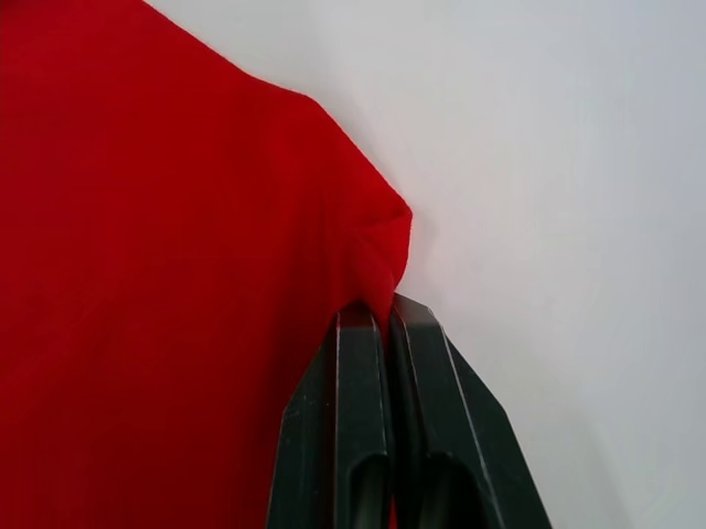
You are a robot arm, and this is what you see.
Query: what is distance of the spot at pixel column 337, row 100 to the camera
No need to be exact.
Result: 13 centimetres.
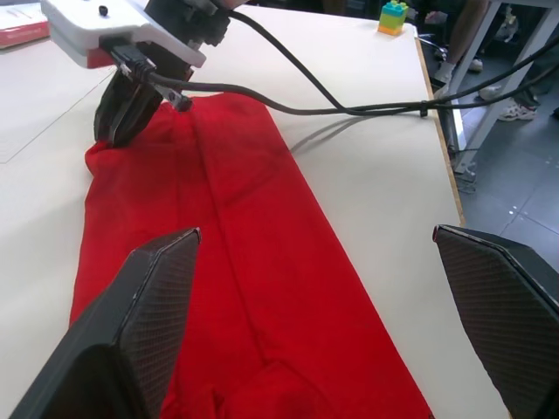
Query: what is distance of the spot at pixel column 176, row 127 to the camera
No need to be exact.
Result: 33 centimetres.
